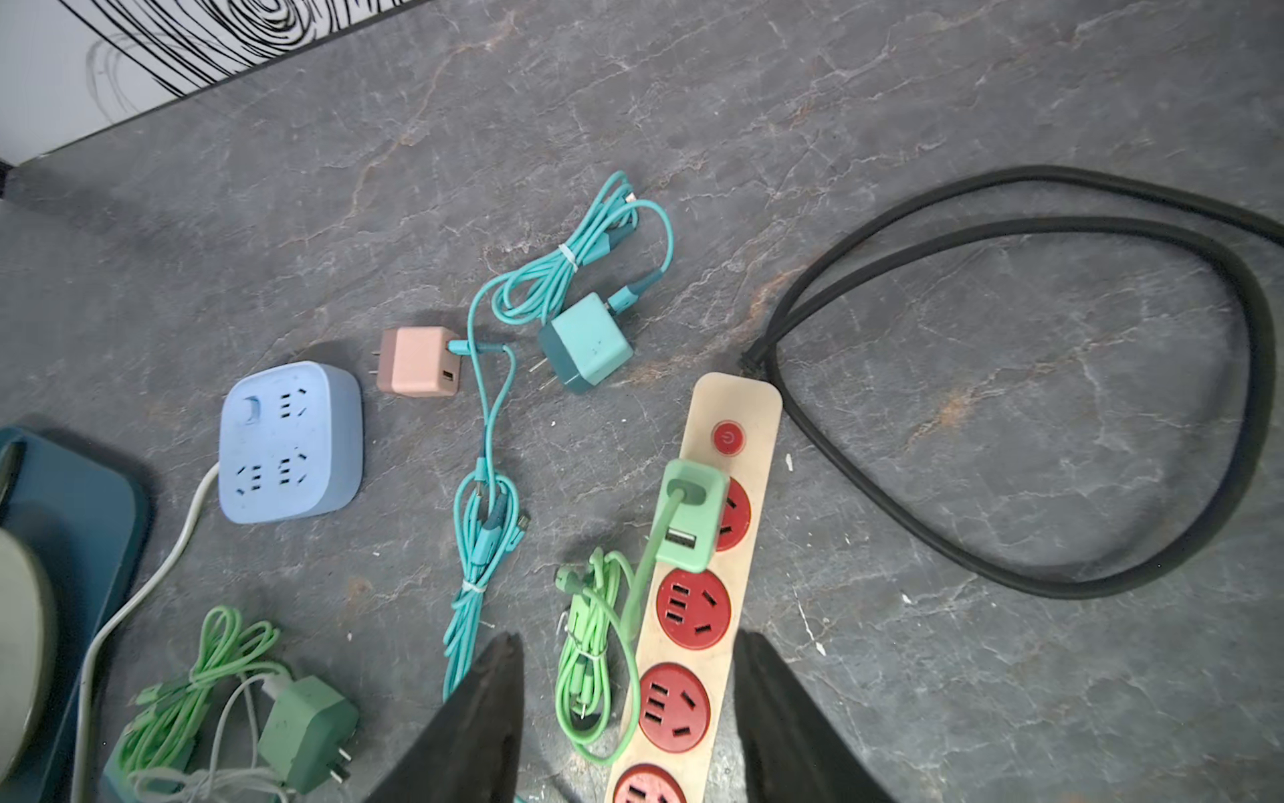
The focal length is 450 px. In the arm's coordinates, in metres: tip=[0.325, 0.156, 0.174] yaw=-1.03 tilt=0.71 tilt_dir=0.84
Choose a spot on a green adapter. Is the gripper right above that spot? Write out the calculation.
Green adapter: pixel (687, 514)
Spot straight below the gripper: (698, 568)
Gap right in the picture ≈ 0.002 m
Gap up in the picture ≈ 0.026 m
Picture right, in the arm's axes = (cos(yaw), sin(yaw)) = (cos(-1.03), sin(-1.03)) = (0.515, -0.857)
Picture up, in the arm's axes = (-sin(yaw), cos(yaw)) = (0.857, 0.515)
Move = gap right * picture right + gap up * picture up = 0.002 * (0.515, -0.857) + 0.026 * (0.857, 0.515) = (0.023, 0.012) m
Target = tip + move = (0.325, 0.156) + (0.023, 0.012) = (0.348, 0.168) m
Length of the move = sqrt(0.023^2 + 0.012^2) = 0.026 m
Lined up (within 0.02 m)? 0.026 >= 0.02, so no
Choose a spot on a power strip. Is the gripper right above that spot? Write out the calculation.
Power strip: pixel (729, 410)
Spot straight below the gripper: (698, 568)
Gap right in the picture ≈ 0.019 m
Gap up in the picture ≈ 0.074 m
Picture right, in the arm's axes = (cos(yaw), sin(yaw)) = (cos(-1.03), sin(-1.03)) = (0.515, -0.857)
Picture up, in the arm's axes = (-sin(yaw), cos(yaw)) = (0.857, 0.515)
Move = gap right * picture right + gap up * picture up = 0.019 * (0.515, -0.857) + 0.074 * (0.857, 0.515) = (0.073, 0.022) m
Target = tip + move = (0.325, 0.156) + (0.073, 0.022) = (0.398, 0.178) m
Length of the move = sqrt(0.073^2 + 0.022^2) = 0.076 m
Lined up (within 0.02 m)? 0.076 >= 0.02, so no
